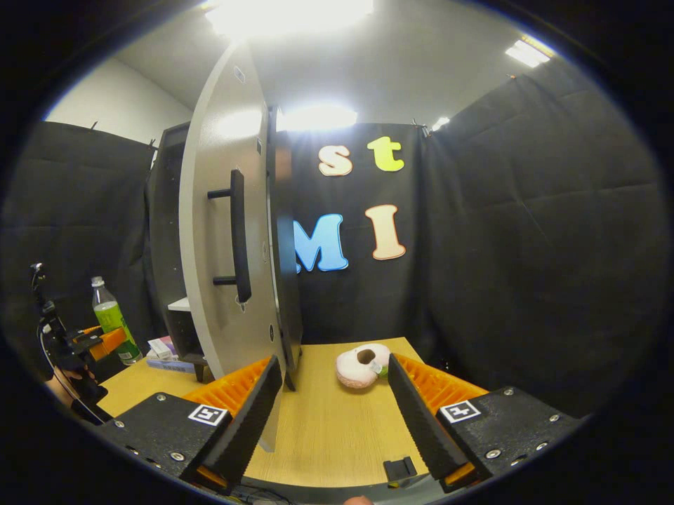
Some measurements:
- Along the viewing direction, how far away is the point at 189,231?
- 156 mm
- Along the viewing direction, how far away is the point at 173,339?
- 517 mm
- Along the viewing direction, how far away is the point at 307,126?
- 1164 mm
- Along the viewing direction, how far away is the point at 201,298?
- 162 mm
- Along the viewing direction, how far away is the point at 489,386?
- 591 mm
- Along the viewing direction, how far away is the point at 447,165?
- 944 mm
